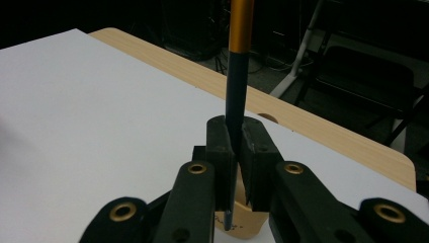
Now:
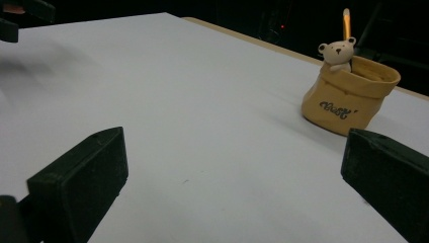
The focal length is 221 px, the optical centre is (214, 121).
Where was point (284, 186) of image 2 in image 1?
out of view
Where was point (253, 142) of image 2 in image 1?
out of view
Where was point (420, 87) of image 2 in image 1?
[361, 78]
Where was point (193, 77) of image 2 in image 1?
[81, 158]
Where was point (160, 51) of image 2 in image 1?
[49, 110]
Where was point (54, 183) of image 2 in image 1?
on the gripper
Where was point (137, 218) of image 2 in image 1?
out of view
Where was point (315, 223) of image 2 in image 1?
out of view
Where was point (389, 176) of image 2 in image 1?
on the gripper
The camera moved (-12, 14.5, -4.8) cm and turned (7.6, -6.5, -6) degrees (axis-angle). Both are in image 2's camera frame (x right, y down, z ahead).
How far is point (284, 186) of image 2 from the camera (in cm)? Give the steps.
In image 1: out of view, so can't triangulate
Estimated depth ~ 20.2 cm
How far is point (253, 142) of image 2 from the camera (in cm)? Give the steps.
In image 1: out of view, so can't triangulate
Estimated depth ~ 24.6 cm
